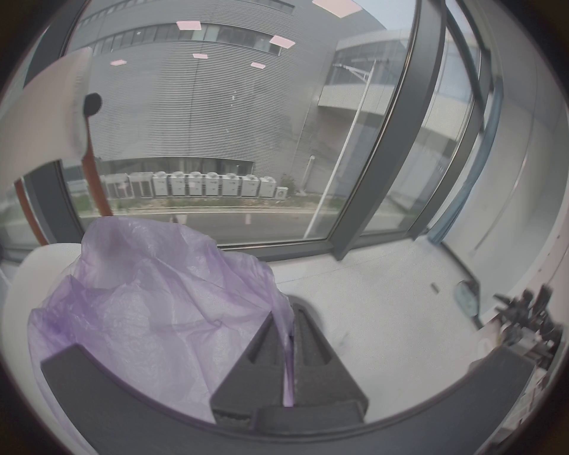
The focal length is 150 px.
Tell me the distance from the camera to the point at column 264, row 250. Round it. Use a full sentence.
The camera is separated from the point at column 264, row 250 by 83 cm.
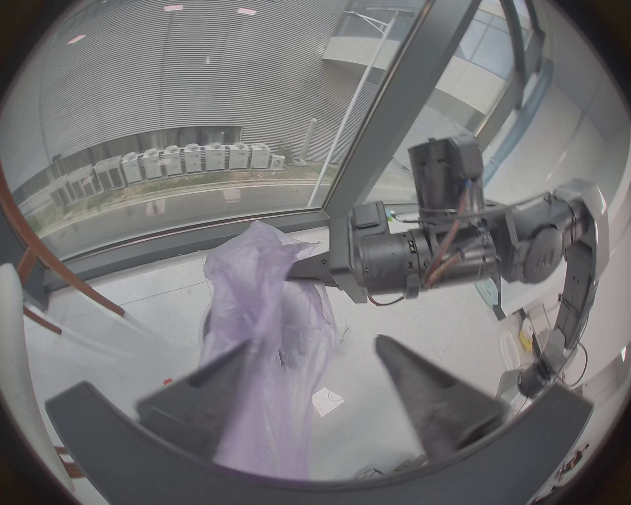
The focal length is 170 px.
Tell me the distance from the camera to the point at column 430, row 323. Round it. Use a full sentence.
The camera is separated from the point at column 430, row 323 by 77 cm.
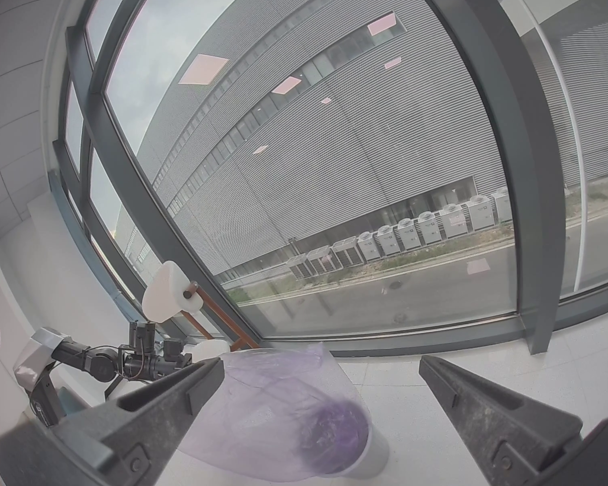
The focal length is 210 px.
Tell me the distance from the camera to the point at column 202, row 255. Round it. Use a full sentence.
The camera is separated from the point at column 202, row 255 by 111 cm.
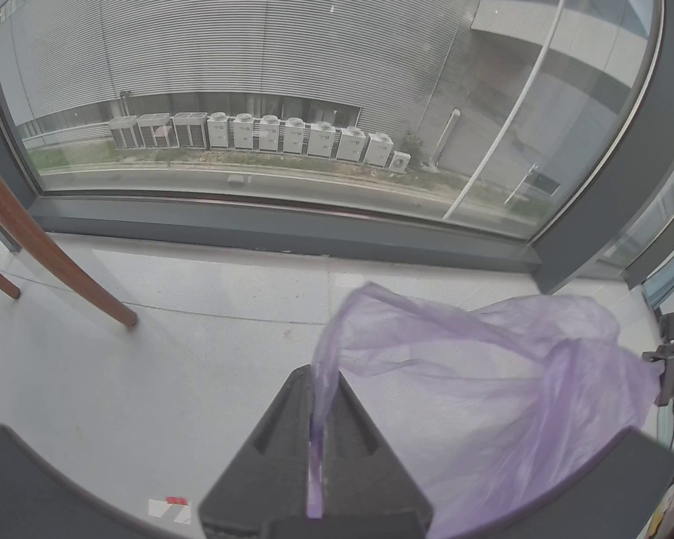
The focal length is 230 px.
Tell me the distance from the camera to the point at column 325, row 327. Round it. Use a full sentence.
The camera is separated from the point at column 325, row 327 by 37 cm.
